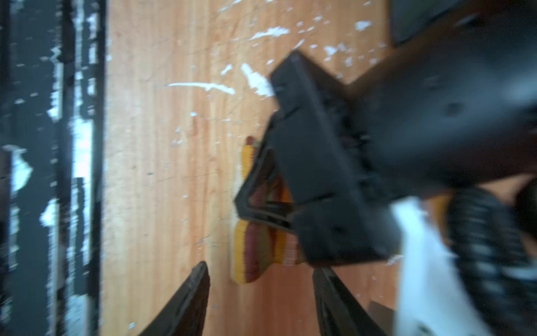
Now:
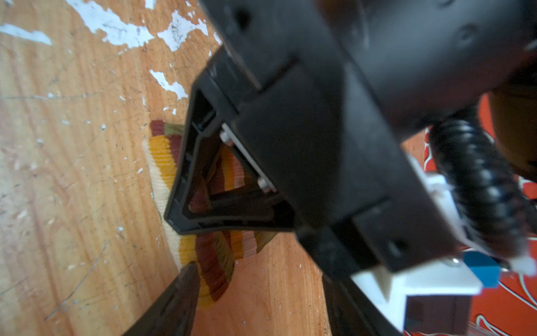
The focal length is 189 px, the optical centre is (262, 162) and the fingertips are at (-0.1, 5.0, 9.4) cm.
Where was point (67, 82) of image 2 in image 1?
[235, 113]
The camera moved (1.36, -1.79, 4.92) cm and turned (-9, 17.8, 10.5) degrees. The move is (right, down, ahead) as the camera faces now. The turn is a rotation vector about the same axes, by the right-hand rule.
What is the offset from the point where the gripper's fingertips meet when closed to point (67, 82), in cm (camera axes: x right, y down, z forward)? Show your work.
In image 1: (235, 113)
Lens distortion: small
Without the rotation = (235, 113) rotated by (9, -17.8, -10.5) degrees = (153, 85)
Parallax in x = 153 - 67 = 86 px
Pixels from centre = 153 - 262 = -109 px
Depth = (focal length * move right - pixels from centre * move ahead) / parallax = (189 * 1.36 - (-109) * 4.92) / 86 = (257.04 - (-536.28)) / 86 = 793.32 / 86 = 9.2 cm
Right of the camera ≈ -9.6 cm
Down from the camera ≈ -3.7 cm
From the fingertips = (right, down, depth) - fingertips = (-9.6, -3.7, 9.2) - (-0.1, 5.0, 9.4) = (-9.5, -8.7, -0.2) cm
Between the fingers? no
